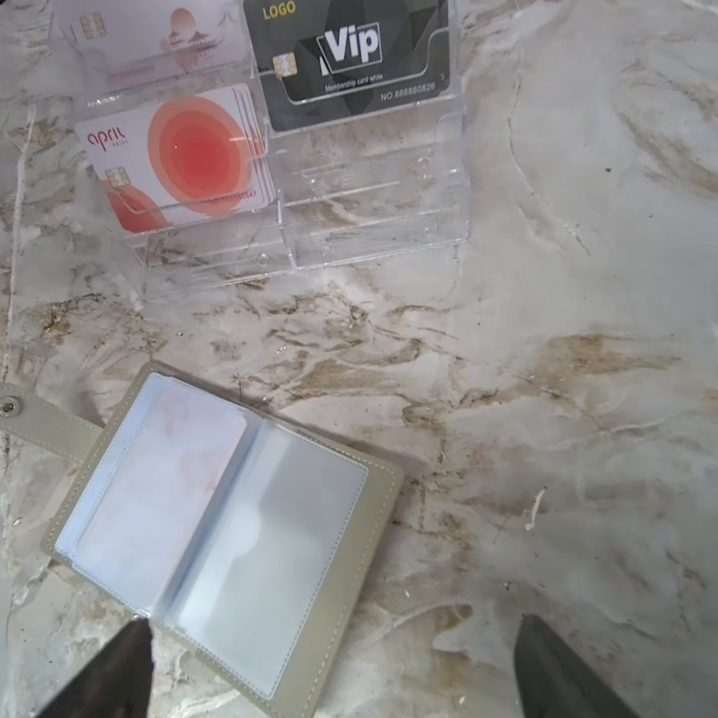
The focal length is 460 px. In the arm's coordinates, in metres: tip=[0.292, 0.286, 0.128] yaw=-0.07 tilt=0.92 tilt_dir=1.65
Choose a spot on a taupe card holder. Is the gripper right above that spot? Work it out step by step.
Taupe card holder: at (321, 662)
Going straight down, the gripper lands at: (386, 632)
Error right in the picture ≈ -0.024 m
Error up in the picture ≈ -0.010 m
Picture right, in the arm's axes = (cos(yaw), sin(yaw)) = (cos(-0.07), sin(-0.07)) = (0.998, -0.070)
Picture up, in the arm's axes = (-sin(yaw), cos(yaw)) = (0.070, 0.998)
Move = error right × picture right + error up × picture up = -0.024 × (0.998, -0.070) + (-0.010) × (0.070, 0.998) = (-0.025, -0.008) m
Target = tip + move = (0.292, 0.286) + (-0.025, -0.008) = (0.267, 0.278) m
Length of the move = √((-0.025)² + (-0.008)²) = 0.026 m
Lined up (within 0.02 m)? 0.026 ≥ 0.02, so no
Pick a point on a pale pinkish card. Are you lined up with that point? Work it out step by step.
Pale pinkish card: at (163, 500)
Going straight down, the gripper lands at: (386, 632)
Error right in the picture ≈ -0.104 m
Error up in the picture ≈ 0.052 m
Picture right, in the arm's axes = (cos(yaw), sin(yaw)) = (cos(-0.07), sin(-0.07)) = (0.998, -0.070)
Picture up, in the arm's axes = (-sin(yaw), cos(yaw)) = (0.070, 0.998)
Move = error right × picture right + error up × picture up = -0.104 × (0.998, -0.070) + 0.052 × (0.070, 0.998) = (-0.100, 0.059) m
Target = tip + move = (0.292, 0.286) + (-0.100, 0.059) = (0.192, 0.345) m
Length of the move = √((-0.100)² + 0.059²) = 0.116 m
Lined up (within 0.02 m)? 0.116 ≥ 0.02, so no
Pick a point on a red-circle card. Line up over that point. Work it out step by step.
Red-circle card: at (179, 158)
Going straight down, the gripper lands at: (386, 632)
Error right in the picture ≈ -0.094 m
Error up in the picture ≈ 0.207 m
Picture right, in the arm's axes = (cos(yaw), sin(yaw)) = (cos(-0.07), sin(-0.07)) = (0.998, -0.070)
Picture up, in the arm's axes = (-sin(yaw), cos(yaw)) = (0.070, 0.998)
Move = error right × picture right + error up × picture up = -0.094 × (0.998, -0.070) + 0.207 × (0.070, 0.998) = (-0.079, 0.213) m
Target = tip + move = (0.292, 0.286) + (-0.079, 0.213) = (0.213, 0.499) m
Length of the move = √((-0.079)² + 0.213²) = 0.227 m
Lined up already (within 0.02 m)? 0.227 ≥ 0.02, so no
